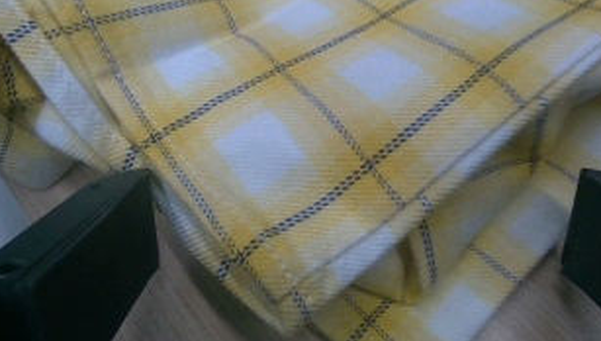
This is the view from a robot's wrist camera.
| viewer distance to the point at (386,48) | 109mm |
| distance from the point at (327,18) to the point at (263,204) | 61mm |
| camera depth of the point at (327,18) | 121mm |
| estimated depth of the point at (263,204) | 92mm |
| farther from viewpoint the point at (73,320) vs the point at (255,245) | The point at (255,245) |
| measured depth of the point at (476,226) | 101mm |
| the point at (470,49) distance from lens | 101mm |
